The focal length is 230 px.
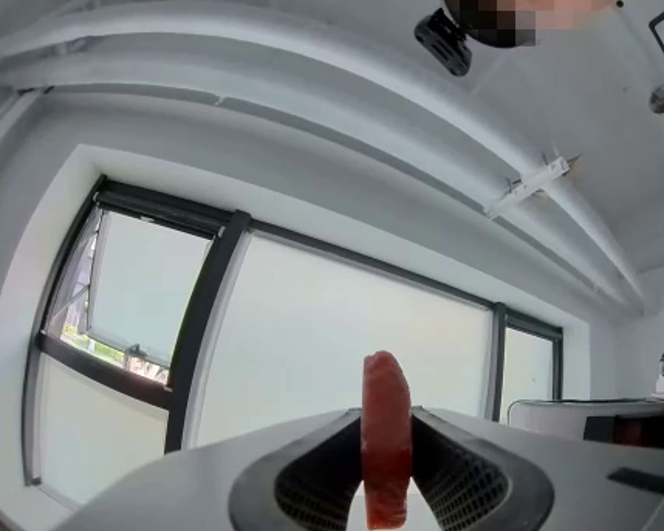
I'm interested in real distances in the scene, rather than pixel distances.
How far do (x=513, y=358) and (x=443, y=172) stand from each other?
134.9cm

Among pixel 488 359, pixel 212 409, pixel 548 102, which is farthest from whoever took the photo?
pixel 488 359

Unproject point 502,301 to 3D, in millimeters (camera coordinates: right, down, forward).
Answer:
(1082, 210, 1228)

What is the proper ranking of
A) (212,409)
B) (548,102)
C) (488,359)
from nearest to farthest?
(548,102) → (212,409) → (488,359)

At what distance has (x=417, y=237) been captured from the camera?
96.8 cm

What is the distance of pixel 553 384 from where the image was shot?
1.21m

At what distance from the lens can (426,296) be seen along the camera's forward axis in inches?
50.01

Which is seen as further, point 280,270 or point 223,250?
point 280,270

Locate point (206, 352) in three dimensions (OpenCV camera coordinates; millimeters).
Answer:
(-544, 349, 929)

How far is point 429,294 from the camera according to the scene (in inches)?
50.27

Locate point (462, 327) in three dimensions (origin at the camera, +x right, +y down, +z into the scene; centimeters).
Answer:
(79.6, 37.7, 125.6)

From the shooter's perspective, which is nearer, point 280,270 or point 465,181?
point 465,181

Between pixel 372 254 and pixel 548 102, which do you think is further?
pixel 372 254

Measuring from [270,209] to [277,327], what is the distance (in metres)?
0.52

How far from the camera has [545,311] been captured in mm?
1174

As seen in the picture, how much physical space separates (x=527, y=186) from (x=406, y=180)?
502 millimetres

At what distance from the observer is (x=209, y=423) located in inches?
33.82

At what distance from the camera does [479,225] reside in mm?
1051

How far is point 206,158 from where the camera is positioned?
0.88 meters

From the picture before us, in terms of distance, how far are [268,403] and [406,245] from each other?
3.061 ft

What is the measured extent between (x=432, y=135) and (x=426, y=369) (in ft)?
3.71

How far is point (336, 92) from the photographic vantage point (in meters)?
0.71

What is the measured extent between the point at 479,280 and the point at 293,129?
1.15 metres
